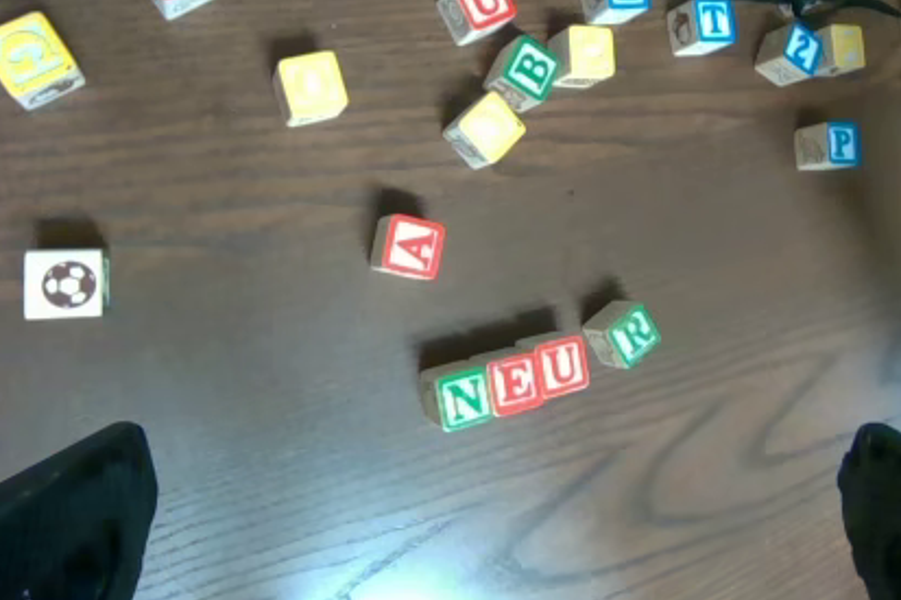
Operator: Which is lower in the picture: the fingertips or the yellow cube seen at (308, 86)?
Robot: The fingertips are lower in the picture.
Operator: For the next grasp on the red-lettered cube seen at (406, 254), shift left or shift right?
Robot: I'd say left.
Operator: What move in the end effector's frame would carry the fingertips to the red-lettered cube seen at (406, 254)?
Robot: Move the gripper 1.7 in left, 4.4 in down and 10.1 in forward.
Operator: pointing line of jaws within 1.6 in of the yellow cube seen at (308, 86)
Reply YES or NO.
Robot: NO.
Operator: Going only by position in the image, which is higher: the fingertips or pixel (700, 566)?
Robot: The fingertips are higher in the image.
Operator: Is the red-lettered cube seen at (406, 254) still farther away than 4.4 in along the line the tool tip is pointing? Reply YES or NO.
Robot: YES.
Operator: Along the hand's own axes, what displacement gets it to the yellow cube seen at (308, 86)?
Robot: In the end effector's own frame, reaching the yellow cube seen at (308, 86) takes a move of 3.7 in left, 1.1 in down and 11.0 in forward.
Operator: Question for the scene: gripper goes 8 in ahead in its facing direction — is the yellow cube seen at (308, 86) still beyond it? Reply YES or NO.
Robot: YES.
